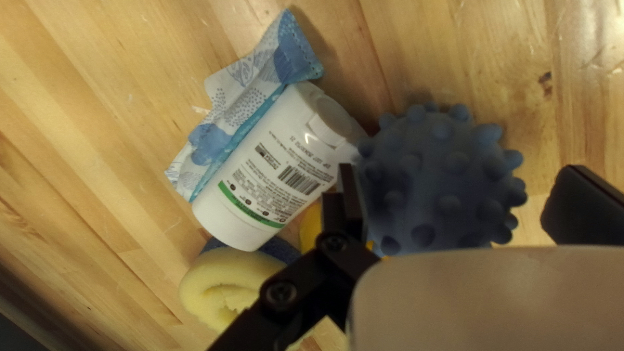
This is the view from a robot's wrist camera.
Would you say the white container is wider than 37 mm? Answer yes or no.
Yes
